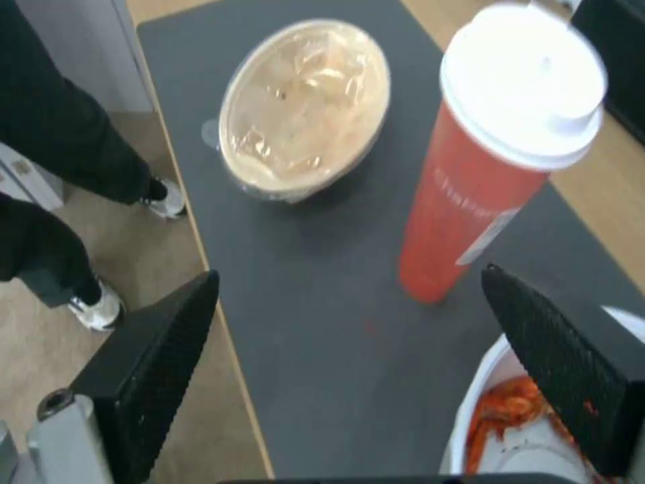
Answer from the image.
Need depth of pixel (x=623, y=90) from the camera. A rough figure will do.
17 inches
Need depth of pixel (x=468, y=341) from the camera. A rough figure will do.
12 inches
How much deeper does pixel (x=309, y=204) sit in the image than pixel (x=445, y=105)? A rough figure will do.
7 inches
